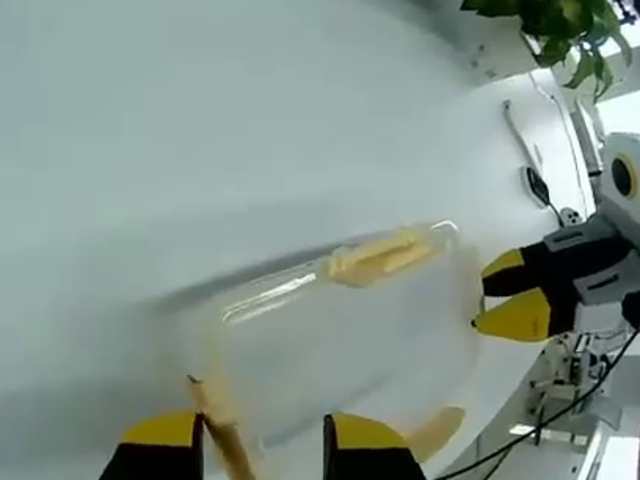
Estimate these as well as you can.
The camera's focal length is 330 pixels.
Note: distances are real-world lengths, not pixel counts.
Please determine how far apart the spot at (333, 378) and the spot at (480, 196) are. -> 26.9 centimetres
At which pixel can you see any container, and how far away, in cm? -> (336, 336), 21.1 centimetres
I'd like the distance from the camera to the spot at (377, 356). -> 22.8 centimetres
